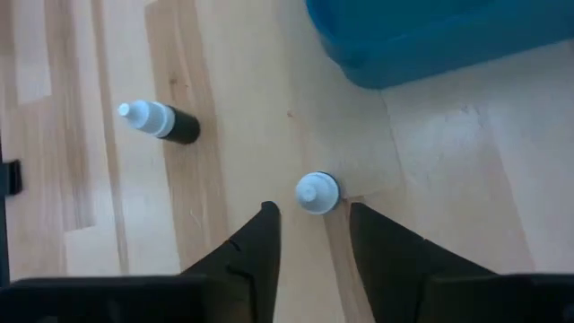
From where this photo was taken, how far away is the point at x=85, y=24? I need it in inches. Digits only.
8.3
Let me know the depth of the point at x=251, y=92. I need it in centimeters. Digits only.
17.2
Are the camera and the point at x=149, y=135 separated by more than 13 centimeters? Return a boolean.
True
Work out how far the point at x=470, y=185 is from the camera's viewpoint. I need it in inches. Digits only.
5.4
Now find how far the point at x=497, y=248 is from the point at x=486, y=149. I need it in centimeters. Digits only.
4.6
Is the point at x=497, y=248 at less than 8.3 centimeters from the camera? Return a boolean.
False
